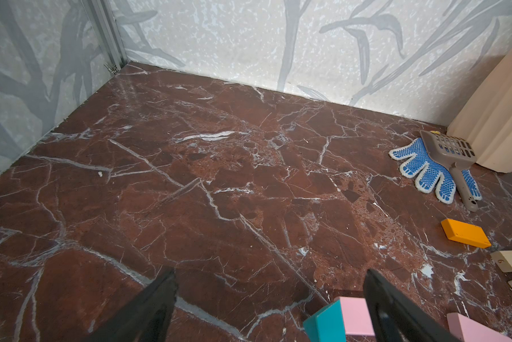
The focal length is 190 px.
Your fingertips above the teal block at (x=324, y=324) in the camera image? Yes.
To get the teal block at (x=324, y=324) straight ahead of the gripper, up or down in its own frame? Down.
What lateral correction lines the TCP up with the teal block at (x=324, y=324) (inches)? 2.0 inches to the right.
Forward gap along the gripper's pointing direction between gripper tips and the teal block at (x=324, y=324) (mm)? About 33 millimetres.
